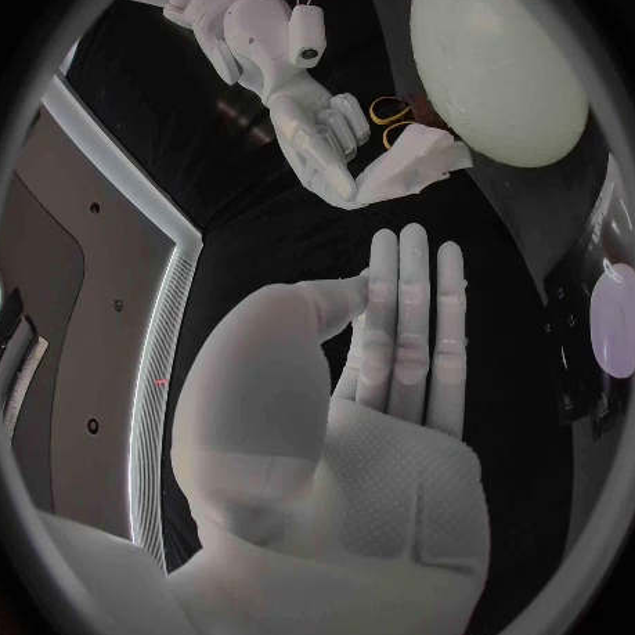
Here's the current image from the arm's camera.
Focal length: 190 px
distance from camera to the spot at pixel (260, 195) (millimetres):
1135
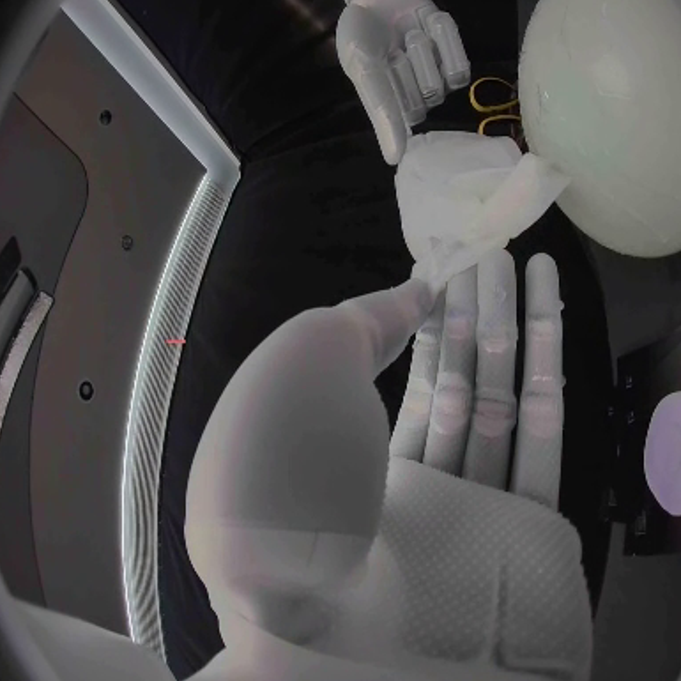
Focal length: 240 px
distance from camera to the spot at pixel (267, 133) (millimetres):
1247
